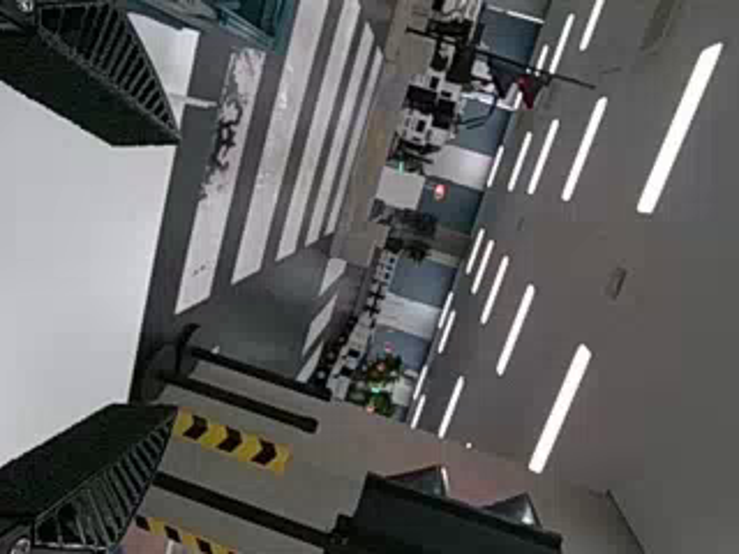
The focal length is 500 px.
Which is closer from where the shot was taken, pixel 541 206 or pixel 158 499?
pixel 158 499

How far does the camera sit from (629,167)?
14.852 ft

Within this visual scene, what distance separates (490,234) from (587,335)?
736.7 centimetres

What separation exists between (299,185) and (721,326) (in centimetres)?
305.8

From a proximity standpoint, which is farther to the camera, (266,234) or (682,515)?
(266,234)

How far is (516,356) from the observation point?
621.6 centimetres

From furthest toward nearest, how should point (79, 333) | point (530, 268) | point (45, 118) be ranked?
point (530, 268) → point (79, 333) → point (45, 118)

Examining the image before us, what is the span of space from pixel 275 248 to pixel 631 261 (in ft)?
9.163

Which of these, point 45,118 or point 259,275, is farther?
point 259,275

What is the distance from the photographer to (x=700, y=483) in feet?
7.825

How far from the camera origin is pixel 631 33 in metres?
5.764

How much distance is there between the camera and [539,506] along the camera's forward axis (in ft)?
9.077

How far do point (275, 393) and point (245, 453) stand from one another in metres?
0.741

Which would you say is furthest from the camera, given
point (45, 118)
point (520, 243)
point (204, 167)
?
point (520, 243)

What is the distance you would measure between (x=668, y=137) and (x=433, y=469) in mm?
3288

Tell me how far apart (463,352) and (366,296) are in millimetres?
5841

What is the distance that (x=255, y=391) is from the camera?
3.190 metres

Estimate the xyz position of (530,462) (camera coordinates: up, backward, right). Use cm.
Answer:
(-168.1, -454.3, 144.5)

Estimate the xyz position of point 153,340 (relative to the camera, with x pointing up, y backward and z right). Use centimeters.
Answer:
(-31.6, -246.0, -107.4)

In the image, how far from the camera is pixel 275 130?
10.547 ft

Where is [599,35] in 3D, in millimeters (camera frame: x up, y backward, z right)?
(3465, -7184, 3289)

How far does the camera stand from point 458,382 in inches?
364.98

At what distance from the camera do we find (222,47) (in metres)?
2.196
